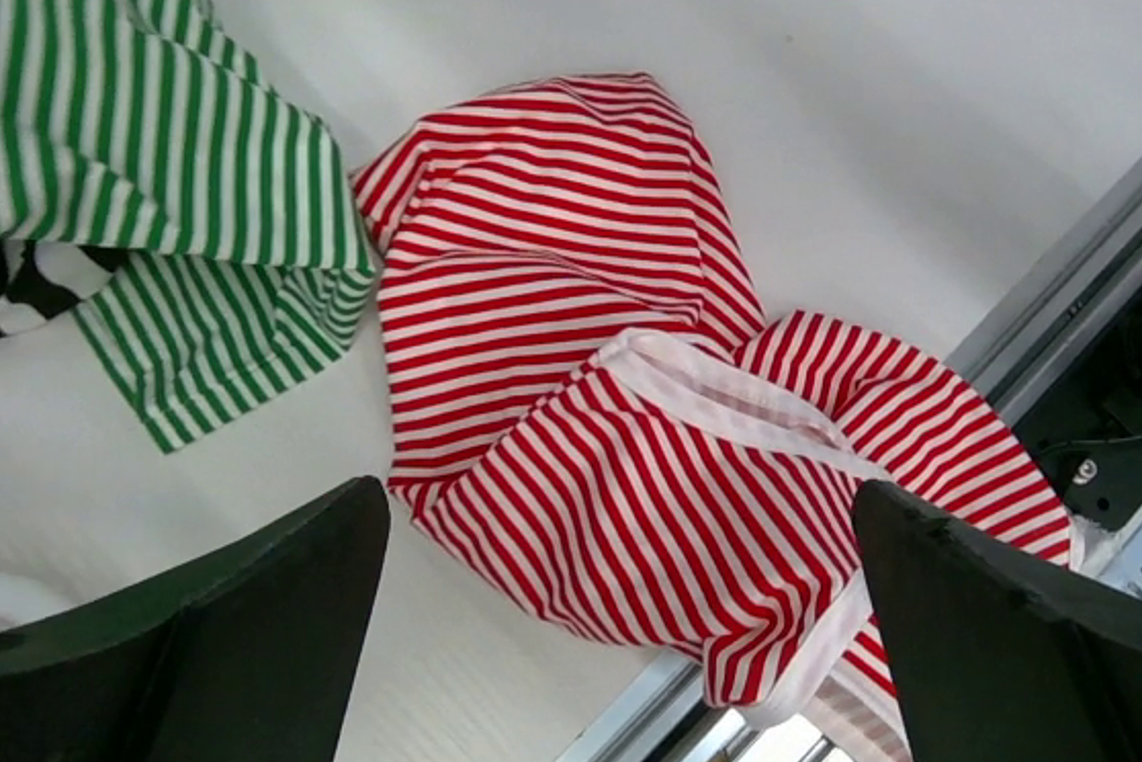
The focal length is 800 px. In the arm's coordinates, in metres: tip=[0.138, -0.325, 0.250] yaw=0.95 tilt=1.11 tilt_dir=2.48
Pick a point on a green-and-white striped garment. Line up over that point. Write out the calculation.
Green-and-white striped garment: at (136, 134)
Spot straight below the gripper: (593, 558)
Gap right in the image: about -0.179 m
Gap up in the image: about 0.155 m
Image right, in the arm's axes = (cos(yaw), sin(yaw)) = (cos(0.95), sin(0.95)) = (0.582, 0.813)
Image up, in the arm's axes = (-sin(yaw), cos(yaw)) = (-0.813, 0.582)
Move = gap right * image right + gap up * image up = -0.179 * (0.582, 0.813) + 0.155 * (-0.813, 0.582) = (-0.230, -0.055) m
New position = tip + move = (0.138, -0.325) + (-0.230, -0.055) = (-0.092, -0.380) m
Length of the move = sqrt((-0.230)^2 + (-0.055)^2) = 0.236 m
Lined up already (within 0.02 m)? 0.236 >= 0.02, so no
